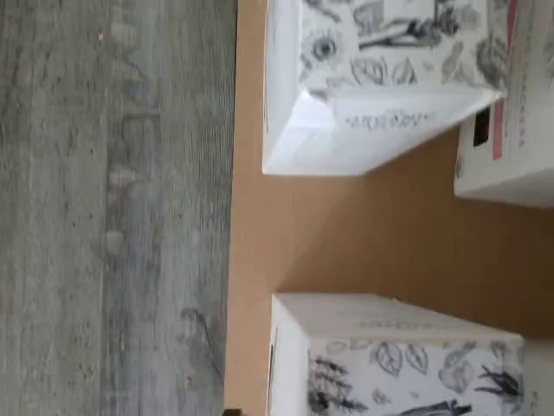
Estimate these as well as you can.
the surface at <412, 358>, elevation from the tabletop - 186 mm
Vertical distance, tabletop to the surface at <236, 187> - 0 mm
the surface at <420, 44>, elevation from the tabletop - 187 mm
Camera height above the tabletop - 331 mm
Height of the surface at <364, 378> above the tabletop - 185 mm
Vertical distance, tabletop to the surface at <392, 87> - 187 mm
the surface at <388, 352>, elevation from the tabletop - 185 mm
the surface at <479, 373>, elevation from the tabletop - 186 mm
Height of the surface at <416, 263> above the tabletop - 0 mm
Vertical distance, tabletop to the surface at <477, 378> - 186 mm
